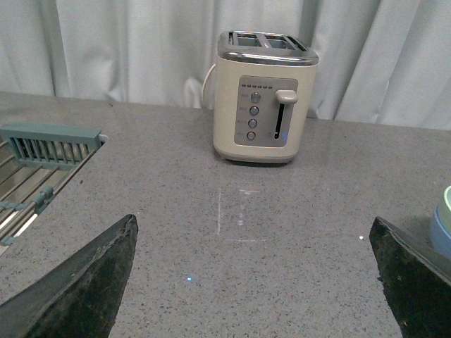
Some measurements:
The blue bowl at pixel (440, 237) — left of the gripper or not?
(1) Yes
(2) No
2
Going 0.8 m along the direction the fingers point: short of the cream toaster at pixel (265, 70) still?
(1) Yes
(2) No
2
State the lateral offset of the cream toaster with respect to the gripper tips.
(1) 0.047 m to the right
(2) 0.047 m to the left
1
in the cam frame, jaws up or down toward the blue bowl
(1) up
(2) down
2
What distance along the pointing axis separates the jaws from the blue bowl?
(1) 0.160 m
(2) 0.108 m
1
